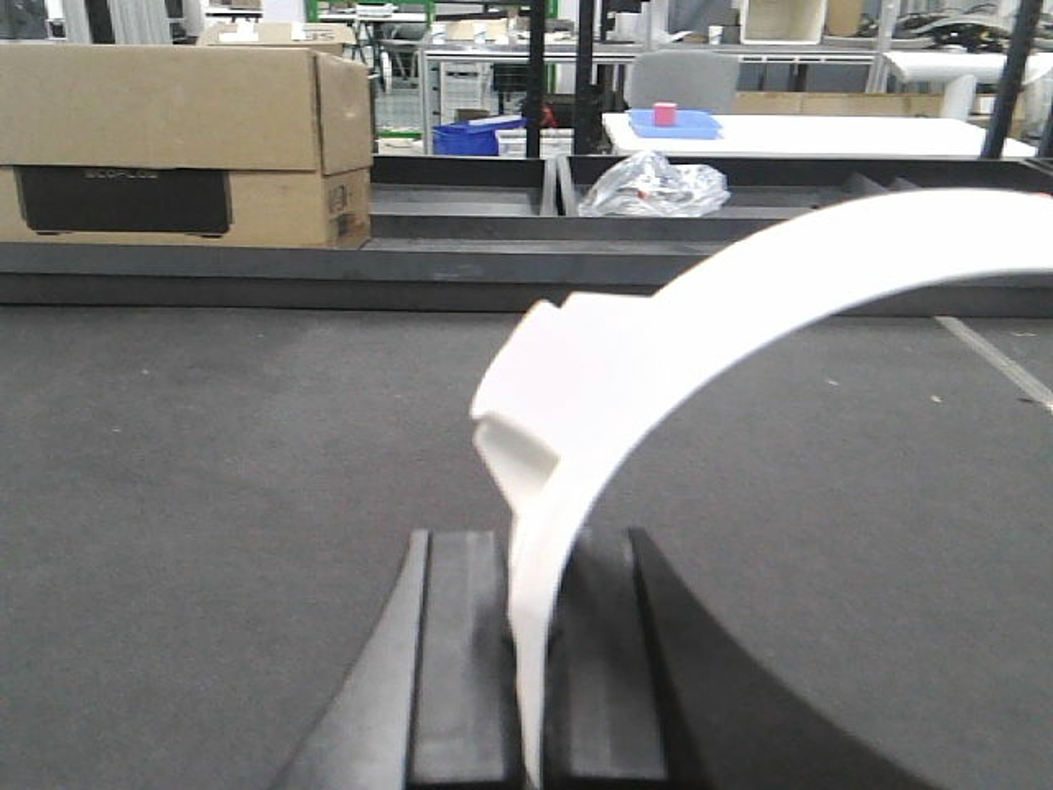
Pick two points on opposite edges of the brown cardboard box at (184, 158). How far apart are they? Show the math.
Physical span ≈ 21.6 cm
Opposite edges: (183, 242), (186, 48)
Span in the image = √((186 − 183)² + (242 − 48)²) = 194 px
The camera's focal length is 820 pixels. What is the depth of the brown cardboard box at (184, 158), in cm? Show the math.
Distance = focal length × physical span ÷ span in the image = 820 × 21.6 ÷ 194 = 91.3 cm
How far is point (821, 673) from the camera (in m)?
0.490
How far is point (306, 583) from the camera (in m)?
0.559
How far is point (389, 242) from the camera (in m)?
1.162
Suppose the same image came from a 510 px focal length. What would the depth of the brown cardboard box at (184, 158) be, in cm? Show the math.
Distance = focal length × physical span ÷ span in the image = 510 × 21.6 ÷ 194 = 56.8 cm
